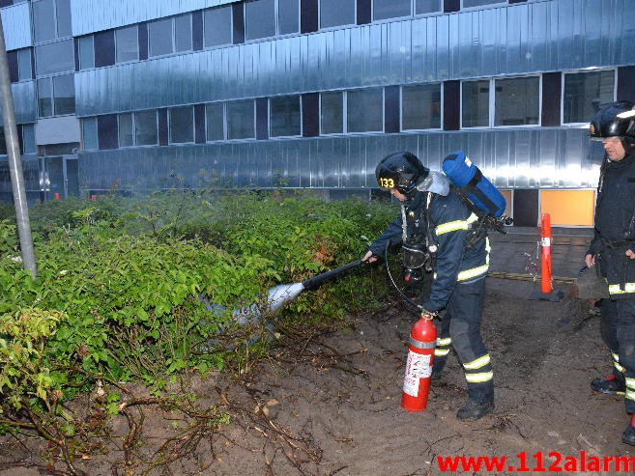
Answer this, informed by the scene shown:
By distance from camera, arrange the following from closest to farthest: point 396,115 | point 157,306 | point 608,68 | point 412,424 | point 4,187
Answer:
1. point 157,306
2. point 412,424
3. point 608,68
4. point 396,115
5. point 4,187

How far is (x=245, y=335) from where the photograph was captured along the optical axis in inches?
160

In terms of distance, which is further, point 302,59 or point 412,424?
point 302,59

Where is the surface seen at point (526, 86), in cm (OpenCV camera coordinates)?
(542, -394, 1434)

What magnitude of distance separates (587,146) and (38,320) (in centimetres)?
1371

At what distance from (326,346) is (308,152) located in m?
12.9

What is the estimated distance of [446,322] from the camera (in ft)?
15.6

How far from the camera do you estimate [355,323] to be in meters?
5.87

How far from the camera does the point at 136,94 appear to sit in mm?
21070

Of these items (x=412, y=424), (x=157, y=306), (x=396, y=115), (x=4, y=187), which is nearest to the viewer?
(x=157, y=306)

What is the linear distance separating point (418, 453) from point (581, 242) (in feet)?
35.4

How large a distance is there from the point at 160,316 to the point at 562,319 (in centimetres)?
492

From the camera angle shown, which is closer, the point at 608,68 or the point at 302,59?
the point at 608,68

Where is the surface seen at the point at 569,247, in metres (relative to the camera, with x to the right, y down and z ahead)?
(5.59, 0.21, 12.22)

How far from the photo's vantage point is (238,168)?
18988 mm

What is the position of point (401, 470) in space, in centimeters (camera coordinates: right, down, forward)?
(52, 145, 345)

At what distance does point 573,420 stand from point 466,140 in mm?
11830

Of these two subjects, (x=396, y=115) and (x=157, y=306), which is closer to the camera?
(x=157, y=306)

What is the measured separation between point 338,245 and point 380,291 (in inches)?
53.9

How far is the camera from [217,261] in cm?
403

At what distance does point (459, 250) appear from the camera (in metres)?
3.94

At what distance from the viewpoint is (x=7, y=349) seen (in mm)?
2938

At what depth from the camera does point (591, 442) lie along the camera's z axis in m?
3.74
